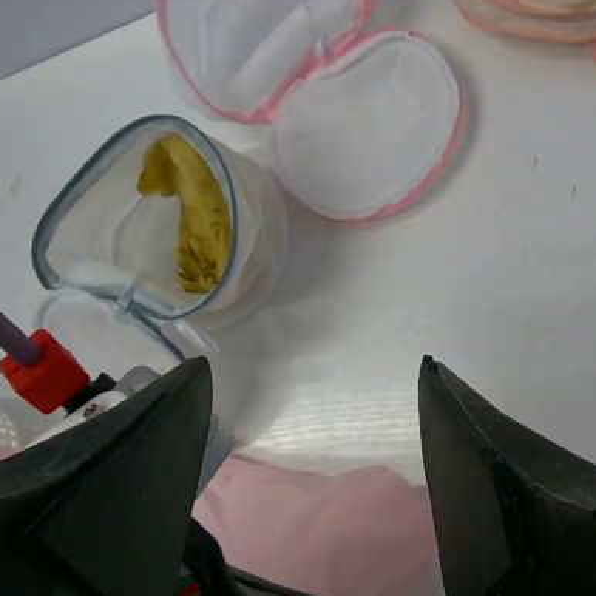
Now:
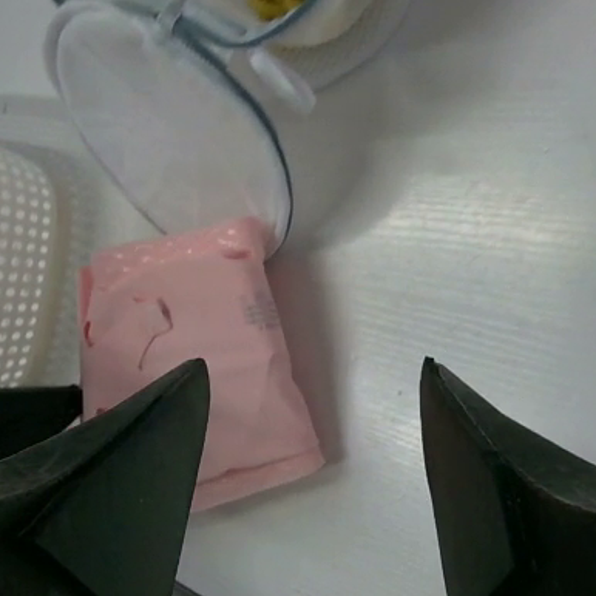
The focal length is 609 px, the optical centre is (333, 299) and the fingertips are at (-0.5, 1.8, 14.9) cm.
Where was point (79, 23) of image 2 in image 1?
[62, 302]
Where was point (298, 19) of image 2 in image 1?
[209, 300]
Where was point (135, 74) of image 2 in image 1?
[102, 335]
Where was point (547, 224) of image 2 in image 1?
[396, 394]
